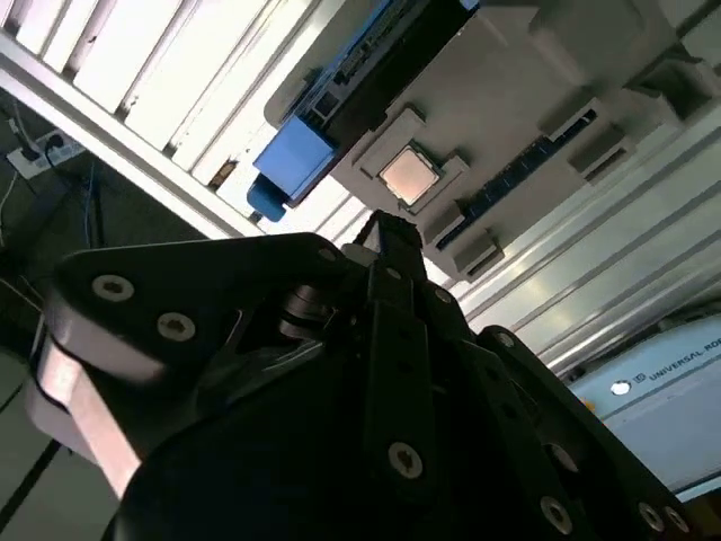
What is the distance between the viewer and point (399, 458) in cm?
6.5

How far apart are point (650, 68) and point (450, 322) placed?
0.274 metres

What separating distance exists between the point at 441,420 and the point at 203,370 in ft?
0.149

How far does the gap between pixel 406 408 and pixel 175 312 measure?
4.3cm

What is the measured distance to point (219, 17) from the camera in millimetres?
287

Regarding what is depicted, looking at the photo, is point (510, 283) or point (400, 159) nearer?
point (400, 159)

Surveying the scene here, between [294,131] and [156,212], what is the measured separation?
4.080 feet

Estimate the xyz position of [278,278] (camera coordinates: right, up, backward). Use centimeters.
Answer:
(-1.8, -0.2, -10.0)

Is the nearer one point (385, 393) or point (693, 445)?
point (385, 393)

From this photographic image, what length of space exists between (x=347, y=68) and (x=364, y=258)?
7.4 centimetres

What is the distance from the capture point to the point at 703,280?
1.241 feet

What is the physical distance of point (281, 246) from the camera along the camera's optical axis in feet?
0.354

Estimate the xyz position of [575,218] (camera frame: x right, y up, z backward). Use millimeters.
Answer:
(172, 40, -352)

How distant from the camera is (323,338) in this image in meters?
0.110

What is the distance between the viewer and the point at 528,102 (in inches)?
11.77

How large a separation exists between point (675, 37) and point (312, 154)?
264 mm

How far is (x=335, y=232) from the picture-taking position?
1.201 feet

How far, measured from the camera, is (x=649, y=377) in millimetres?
390

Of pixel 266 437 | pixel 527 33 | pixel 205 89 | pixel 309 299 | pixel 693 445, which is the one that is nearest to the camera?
pixel 266 437

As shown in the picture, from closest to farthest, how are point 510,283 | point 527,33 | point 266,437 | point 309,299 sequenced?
1. point 266,437
2. point 309,299
3. point 527,33
4. point 510,283

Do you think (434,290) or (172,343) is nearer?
(172,343)

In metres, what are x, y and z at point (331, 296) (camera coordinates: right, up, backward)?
(-0.007, -0.007, -0.111)

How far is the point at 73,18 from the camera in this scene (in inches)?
11.40
